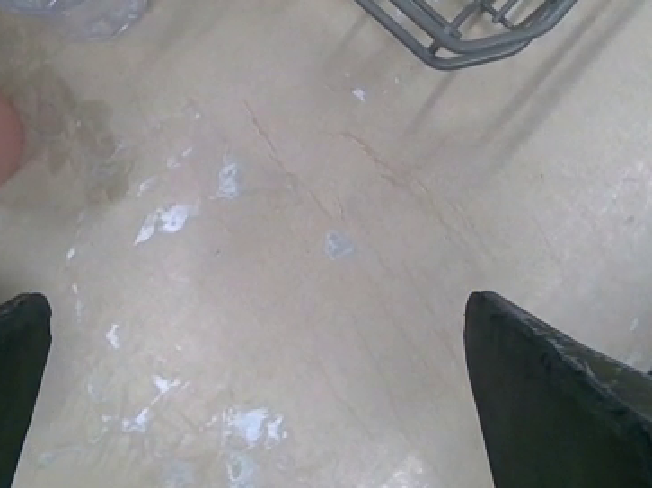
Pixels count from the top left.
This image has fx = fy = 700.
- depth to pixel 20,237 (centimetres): 38.1
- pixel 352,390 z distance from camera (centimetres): 39.6
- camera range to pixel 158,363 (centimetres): 38.9
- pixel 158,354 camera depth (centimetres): 38.9
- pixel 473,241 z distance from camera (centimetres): 39.7
